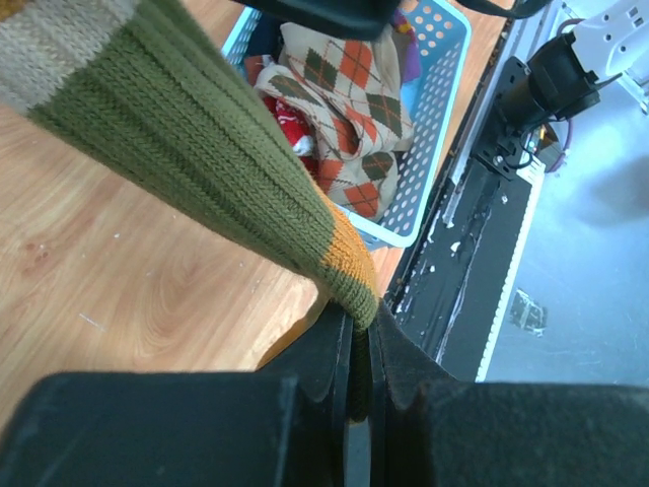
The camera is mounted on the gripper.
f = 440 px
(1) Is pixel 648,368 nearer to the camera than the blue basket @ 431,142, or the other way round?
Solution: the blue basket @ 431,142
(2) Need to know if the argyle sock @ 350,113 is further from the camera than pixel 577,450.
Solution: yes
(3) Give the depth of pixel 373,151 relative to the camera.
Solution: about 0.391 meters
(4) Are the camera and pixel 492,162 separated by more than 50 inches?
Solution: no
